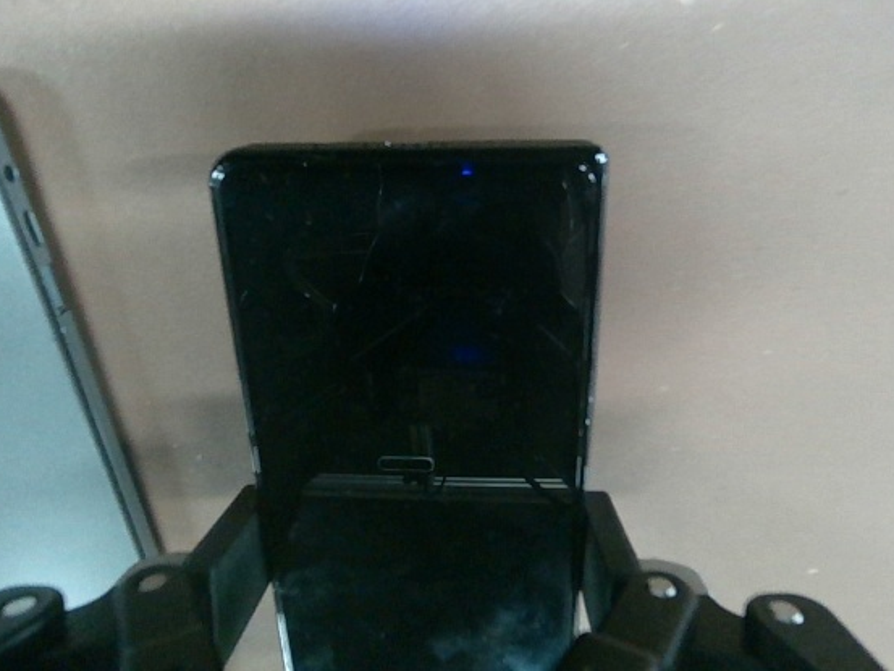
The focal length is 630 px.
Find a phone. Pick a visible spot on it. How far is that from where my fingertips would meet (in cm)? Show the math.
Where the fingertips would meet: pixel (431, 513), depth ~ 16.4 cm
Phone: pixel (413, 283), depth ~ 11.7 cm
Forward = object depth - fingertip depth = 11.7 - 16.4 = -4.7 cm
Right of the fingertips ~ 0.0 cm
Down from the fingertips ~ -6.0 cm
Total distance = sqrt(forward**2 + right**2 + down**2) = sqrt((-4.7)**2 + 0.0**2 + (-6.0)**2) = 7.6 cm
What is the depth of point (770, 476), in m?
0.180
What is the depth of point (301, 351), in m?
0.122
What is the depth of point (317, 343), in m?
0.121
